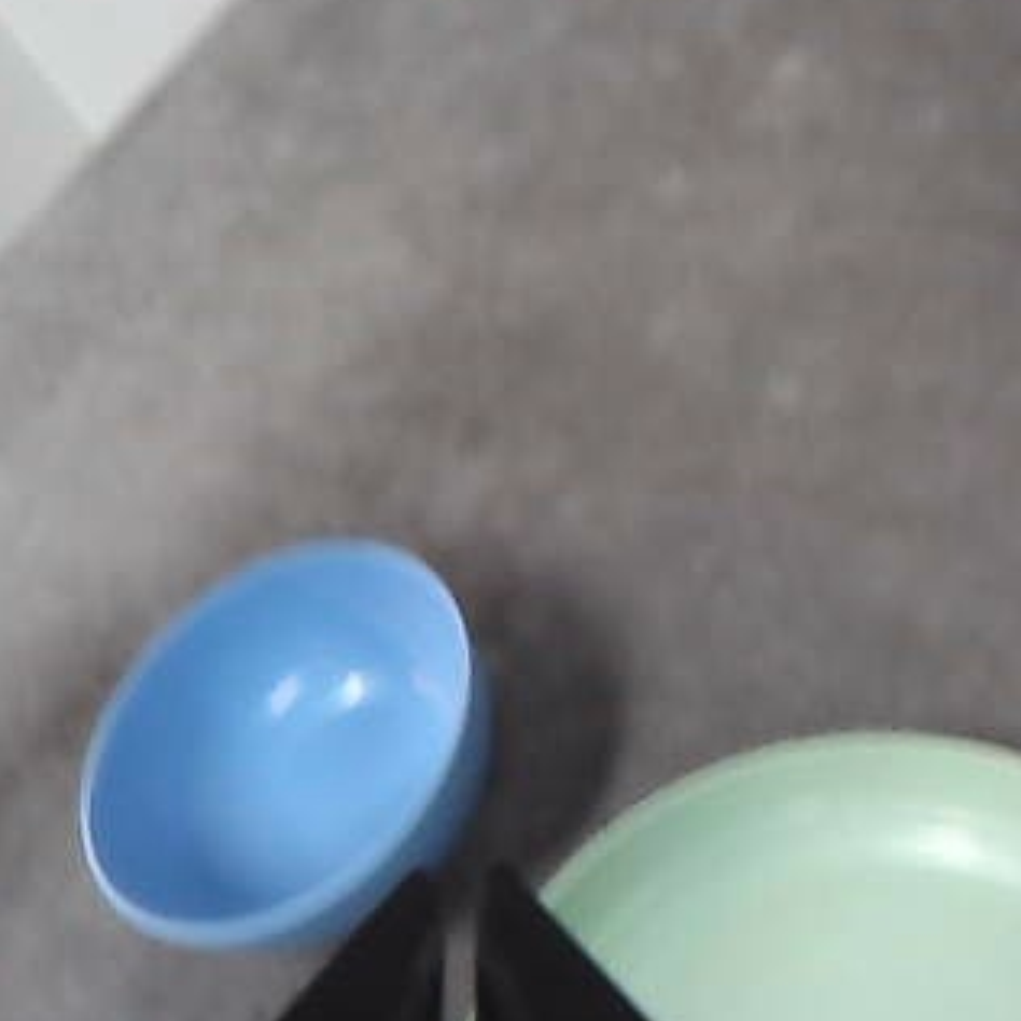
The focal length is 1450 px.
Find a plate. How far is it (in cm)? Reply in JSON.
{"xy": [938, 957], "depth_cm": 35.4}
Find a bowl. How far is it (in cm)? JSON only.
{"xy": [292, 741], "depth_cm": 48.8}
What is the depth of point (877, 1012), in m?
0.353
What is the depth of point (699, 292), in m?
0.537
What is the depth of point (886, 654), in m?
0.413
